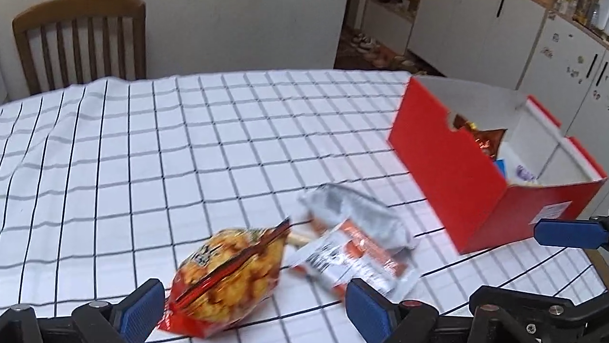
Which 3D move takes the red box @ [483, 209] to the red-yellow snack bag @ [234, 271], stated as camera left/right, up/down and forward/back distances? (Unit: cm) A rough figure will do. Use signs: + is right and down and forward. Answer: (-25, +4, -8)
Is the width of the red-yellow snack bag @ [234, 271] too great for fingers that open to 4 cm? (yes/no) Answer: Yes
